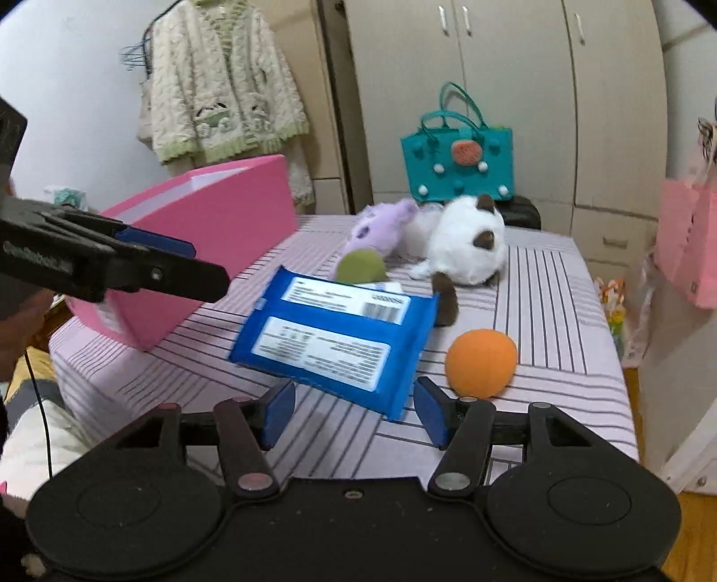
(1) Determine whether the blue packet at pixel column 349, row 342 or the purple plush at pixel column 379, row 227 is closer to the camera.
Solution: the blue packet
(2) What depth would a depth sensor at the camera report for the green ball at pixel column 362, row 265? No need to be exact. Say it as you would aloud.
Solution: twenty-seven centimetres
(3) How wide is the blue packet at pixel column 349, row 342, so I know how far to open the claw? No need to be exact. Say it as you would aloud.
Solution: seven centimetres
(4) Tell me the distance from the camera to the orange ball at pixel column 481, row 360. No need to be exact. Say it as you would aloud.
Solution: seventeen centimetres
